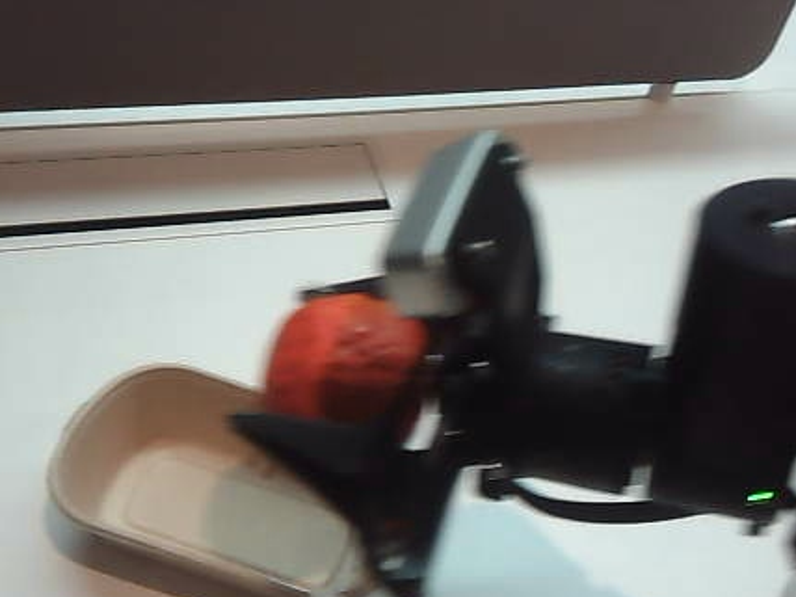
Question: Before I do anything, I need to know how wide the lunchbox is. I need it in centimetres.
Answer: 16.4 cm

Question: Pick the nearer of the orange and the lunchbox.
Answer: The orange

